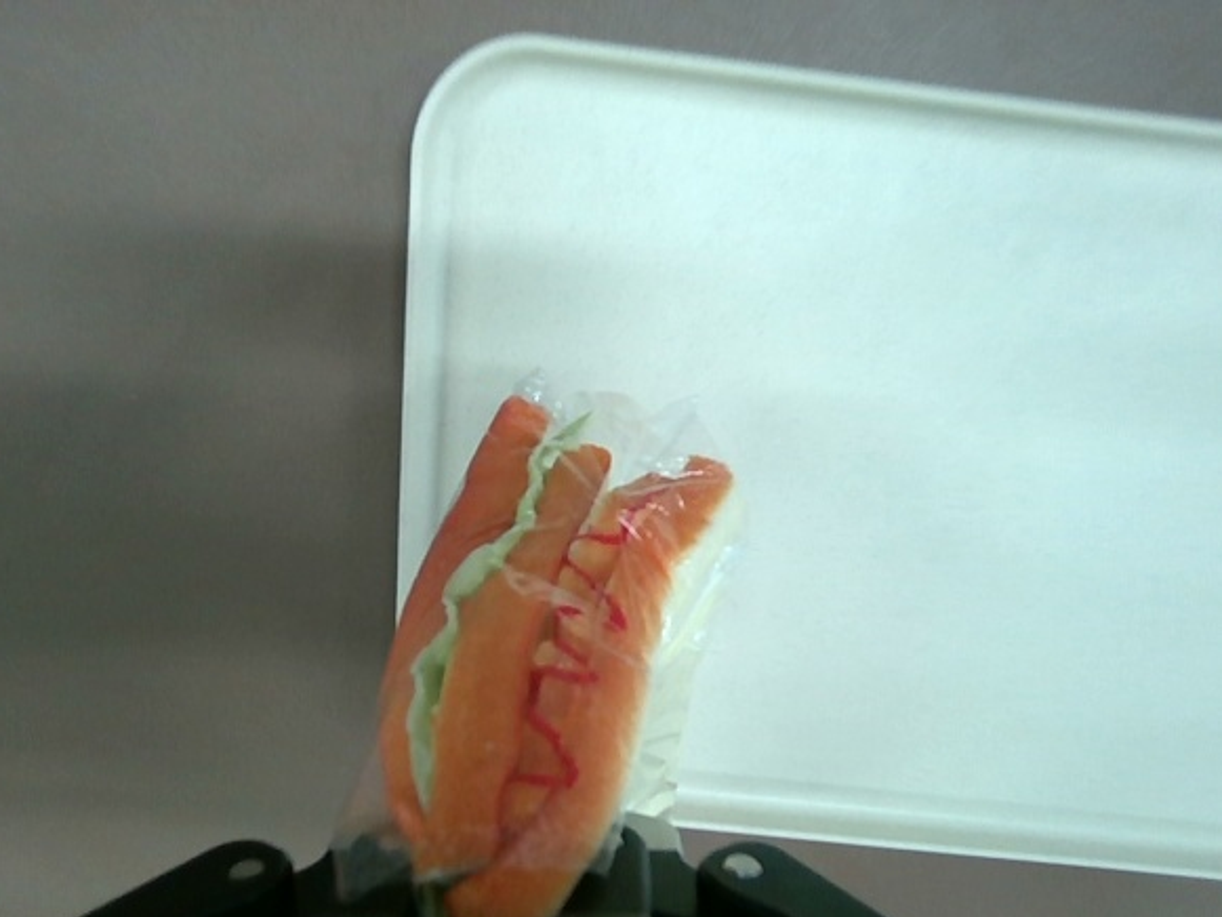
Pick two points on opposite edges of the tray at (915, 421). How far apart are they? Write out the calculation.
Physical span: about 27.3 cm
Opposite edges: (799, 837), (873, 83)
Span in the image = sqrt((873 - 799)^2 + (837 - 83)^2) = 758 px
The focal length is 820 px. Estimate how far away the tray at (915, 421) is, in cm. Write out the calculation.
Depth = focal length * physical span / span in the image = 820 * 27.3 / 758 = 29.5 cm
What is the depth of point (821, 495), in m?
0.28
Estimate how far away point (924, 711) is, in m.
0.31
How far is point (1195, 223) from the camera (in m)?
0.25
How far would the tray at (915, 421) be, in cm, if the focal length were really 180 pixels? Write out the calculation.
Depth = focal length * physical span / span in the image = 180 * 27.3 / 758 = 6.5 cm
